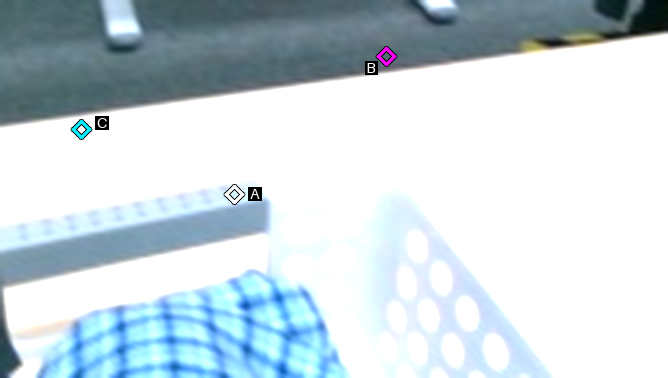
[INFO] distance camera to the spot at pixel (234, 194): 9 in
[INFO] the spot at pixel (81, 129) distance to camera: 15 in
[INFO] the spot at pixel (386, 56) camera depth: 69 in
